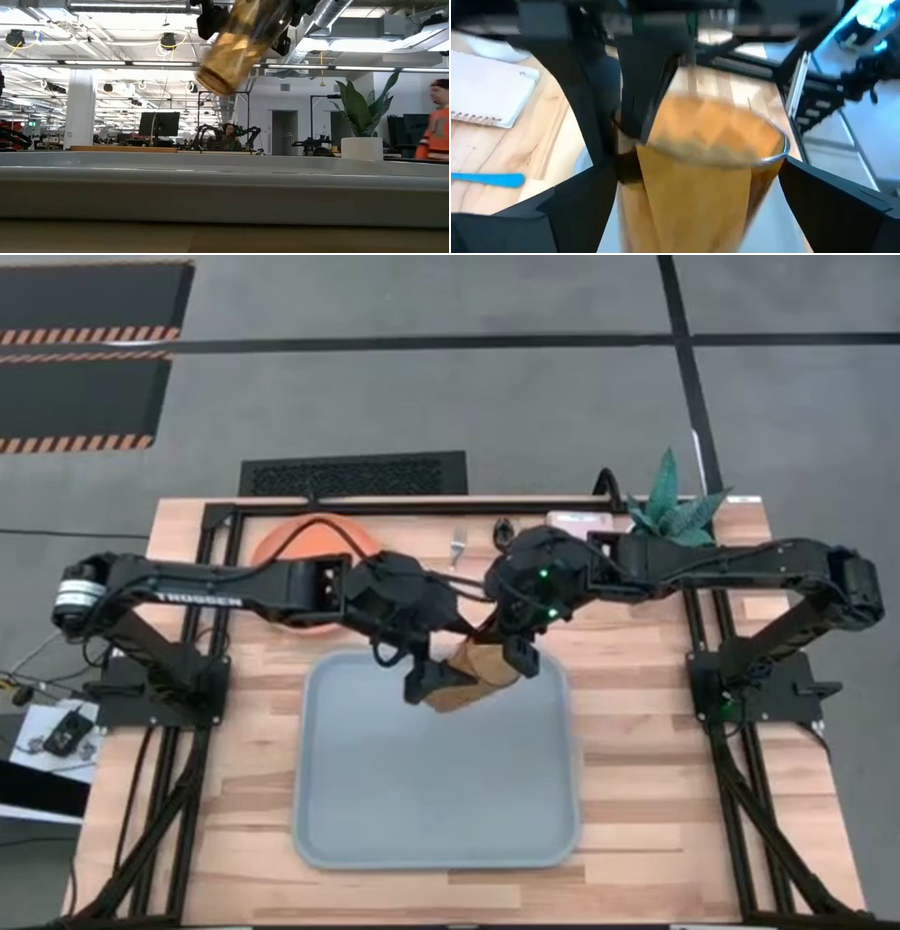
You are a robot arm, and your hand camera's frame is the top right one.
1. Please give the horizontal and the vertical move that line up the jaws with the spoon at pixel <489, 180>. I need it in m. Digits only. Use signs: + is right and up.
-0.256, -0.108
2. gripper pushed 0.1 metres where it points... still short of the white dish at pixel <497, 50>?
Yes.
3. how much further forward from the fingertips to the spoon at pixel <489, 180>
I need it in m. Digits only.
0.156
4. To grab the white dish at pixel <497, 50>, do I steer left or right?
left
